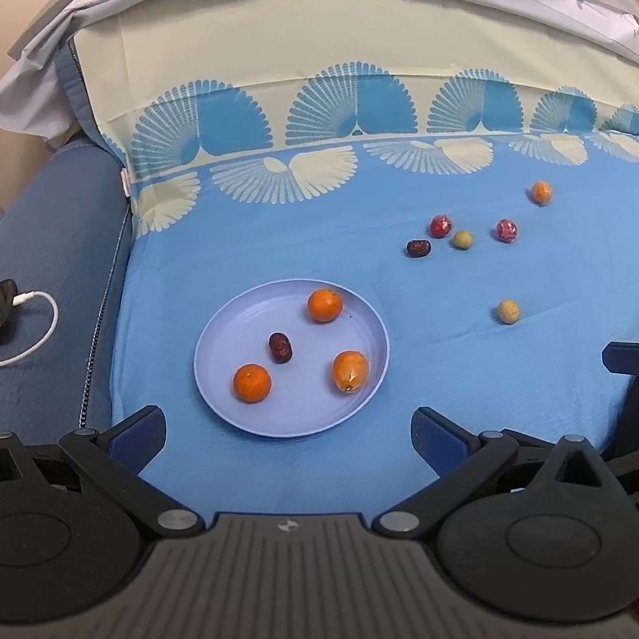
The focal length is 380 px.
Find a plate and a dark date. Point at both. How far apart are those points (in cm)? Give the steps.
Plate: pixel (303, 404), depth: about 35.7 cm
Dark date: pixel (277, 342), depth: about 39.0 cm
Offset in the image plane: about 6.3 cm
Depth offset = 39.0 - 35.7 = 3.3 cm
Distance = sqrt(offset in the image plane^2 + depth offset^2) = sqrt(6.3^2 + 3.3^2) = 7.1 cm
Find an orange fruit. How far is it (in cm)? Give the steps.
Position in the image: (252, 381)
Edges: (233, 383), (271, 383)
Apparent size = 271 - 233 = 38 px
True size: about 3.7 cm
Depth = focal length * true size / apparent size = 380 * 3.7 / 38 = 37.0 cm
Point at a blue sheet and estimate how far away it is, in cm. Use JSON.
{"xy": [610, 262], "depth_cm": 41.4}
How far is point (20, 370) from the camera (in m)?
0.27
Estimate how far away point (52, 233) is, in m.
0.40
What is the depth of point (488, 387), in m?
0.34
